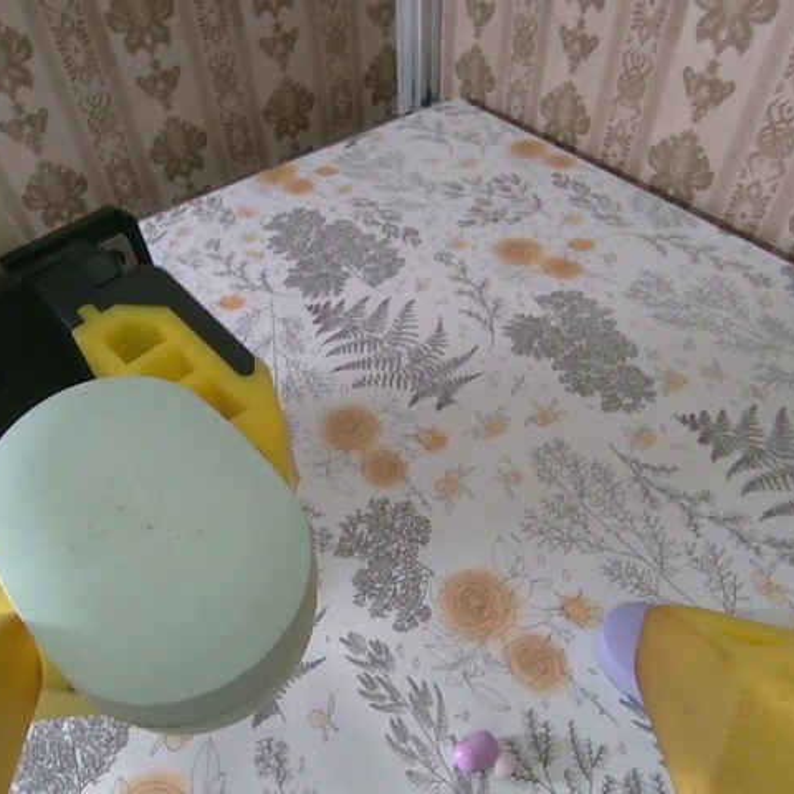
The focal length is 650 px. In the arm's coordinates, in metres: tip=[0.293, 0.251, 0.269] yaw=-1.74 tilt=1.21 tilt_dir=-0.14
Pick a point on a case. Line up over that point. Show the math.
Case: at (144, 554)
Spot straight below the gripper: (338, 642)
Offset right in the picture ~ -0.026 m
Offset up in the picture ~ 0.008 m
Picture right, in the arm's axes = (cos(yaw), sin(yaw)) = (cos(-1.74), sin(-1.74)) = (-0.168, -0.986)
Picture up, in the arm's axes = (-sin(yaw), cos(yaw)) = (0.986, -0.168)
Move = offset right * picture right + offset up * picture up = -0.026 * (-0.168, -0.986) + 0.008 * (0.986, -0.168) = (0.012, 0.024) m
Target = tip + move = (0.293, 0.251) + (0.012, 0.024) = (0.305, 0.275) m
Distance to move = sqrt(0.012**2 + 0.024**2) = 0.027 m
Lined up before the move (within 0.02 m)? 0.027 >= 0.02, so no
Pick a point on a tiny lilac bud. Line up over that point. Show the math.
Tiny lilac bud: at (475, 755)
Spot straight below the gripper: (338, 642)
Offset right in the picture ~ 0.045 m
Offset up in the picture ~ 0.046 m, after correcting for the viewing angle (in raw pixels, the point is below the landing spot)
Picture right, in the arm's axes = (cos(yaw), sin(yaw)) = (cos(-1.74), sin(-1.74)) = (-0.168, -0.986)
Picture up, in the arm's axes = (-sin(yaw), cos(yaw)) = (0.986, -0.168)
Move = offset right * picture right + offset up * picture up = 0.045 * (-0.168, -0.986) + 0.046 * (0.986, -0.168) = (0.038, -0.052) m
Target = tip + move = (0.293, 0.251) + (0.038, -0.052) = (0.331, 0.199) m
Distance to move = sqrt(0.038**2 + (-0.052)**2) = 0.064 m
Lined up before the move (within 0.02 m)? 0.064 >= 0.02, so no
